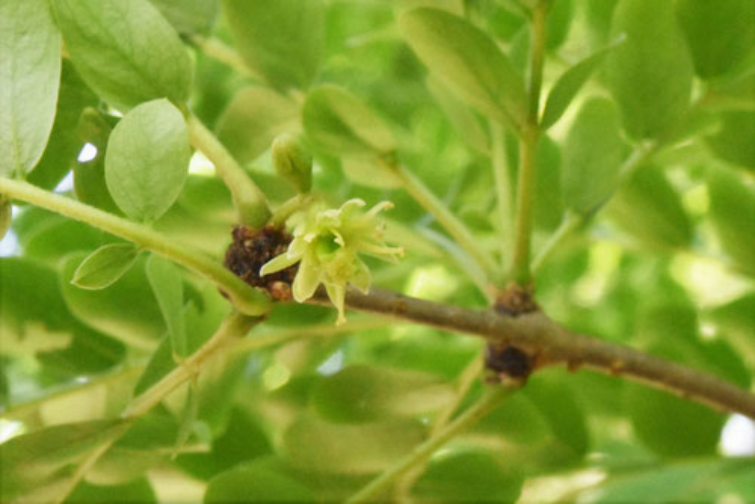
What's the camera's distance to the small yellow-green flower, in inches?
I'd estimate 4.0 inches.
I need to know: is the green leaf near [665, 408] nearer the camera than the unopened bud near [293, 162] is?
No.
I'm trying to tell which is farther from the camera, the thin stem near [308, 334] or the spot at [62, 141].
The thin stem near [308, 334], it's more distant.
distance camera the dark brown bud cluster near [260, 254]
Use inches.
The depth is 4.2 inches.
Check whether the distance from the camera to the bright green leaflet near [467, 64] exceeds 3 inches.
Yes.
